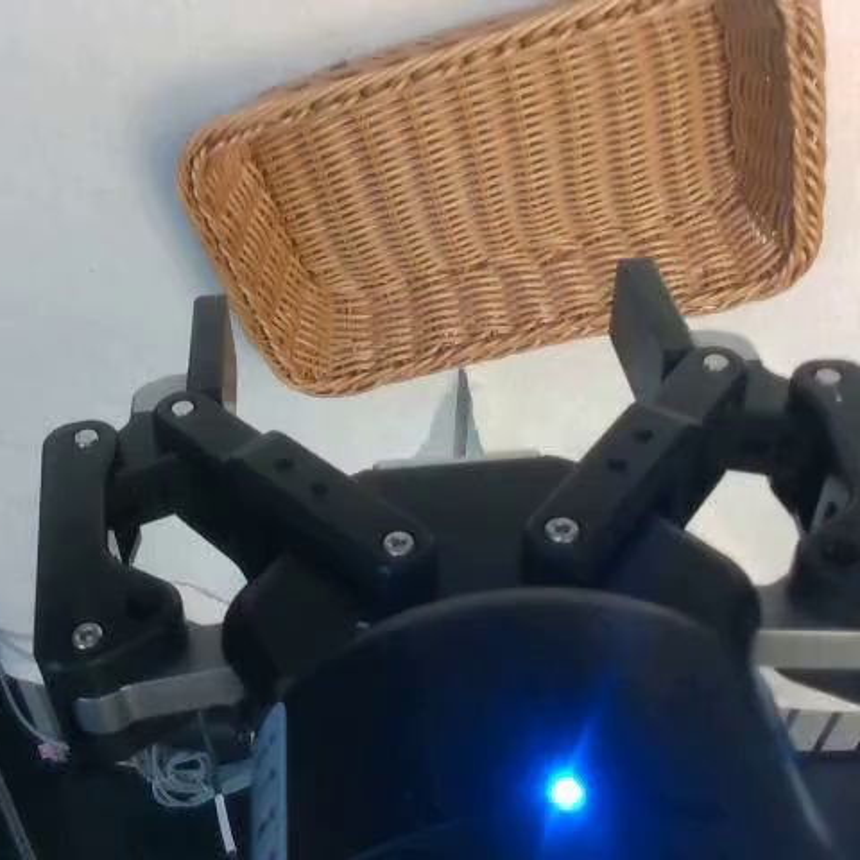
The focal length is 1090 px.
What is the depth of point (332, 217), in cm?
60.2
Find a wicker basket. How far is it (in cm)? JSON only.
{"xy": [416, 210], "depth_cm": 59.8}
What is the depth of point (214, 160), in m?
0.530
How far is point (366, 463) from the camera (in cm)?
75.8
